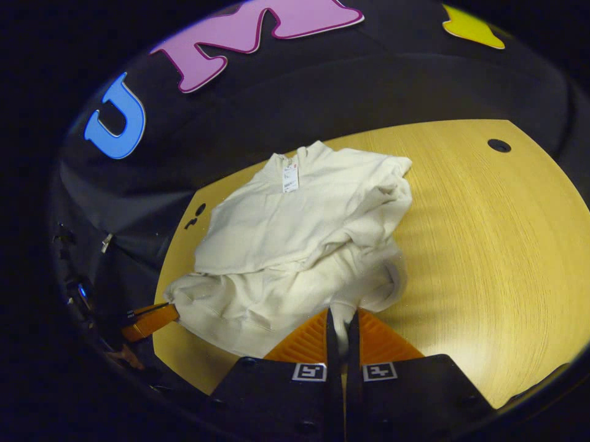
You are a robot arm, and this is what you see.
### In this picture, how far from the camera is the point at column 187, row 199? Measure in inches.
29.3in.

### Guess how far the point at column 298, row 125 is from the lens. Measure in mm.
420mm.

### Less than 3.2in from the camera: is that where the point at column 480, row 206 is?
Nope.

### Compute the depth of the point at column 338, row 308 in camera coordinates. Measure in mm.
124mm.

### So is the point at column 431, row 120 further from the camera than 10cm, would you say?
Yep.

